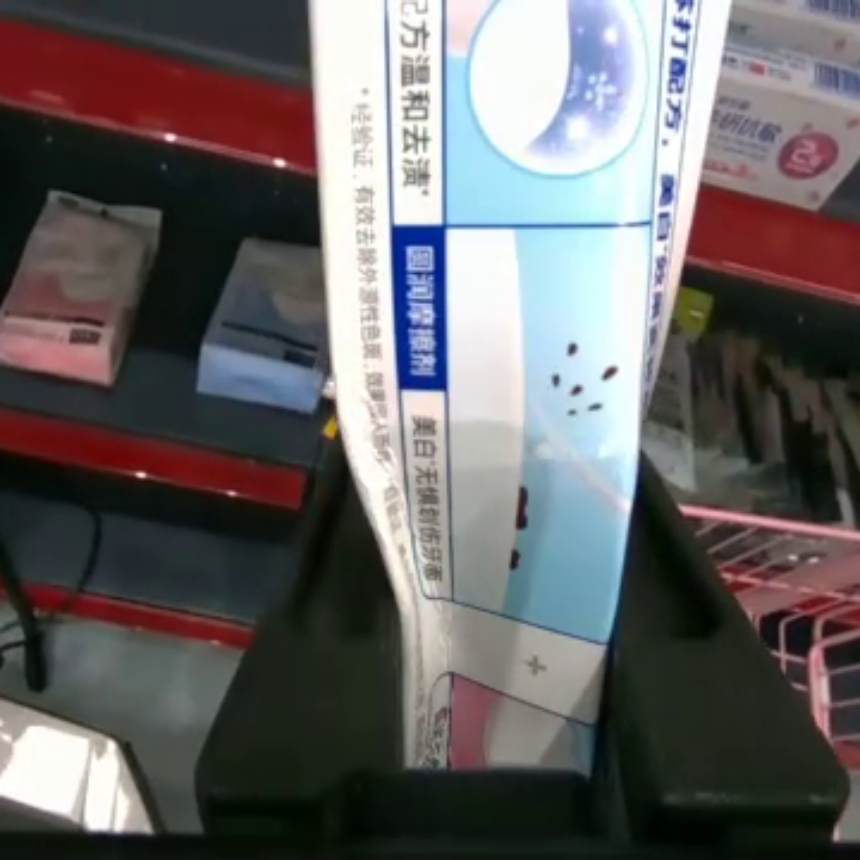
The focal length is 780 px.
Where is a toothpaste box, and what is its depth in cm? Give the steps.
Pixel: (803, 115)
Opposite edges: (788, 201), (813, 58)
Apparent size = √((813 - 788)² + (201 - 58)²) = 145 px
Real size ≈ 6.4 cm
Depth = focal length × real size / apparent size = 780 × 6.4 / 145 = 34.4 cm
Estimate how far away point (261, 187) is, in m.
0.801
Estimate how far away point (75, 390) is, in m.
0.709
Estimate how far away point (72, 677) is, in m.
1.073
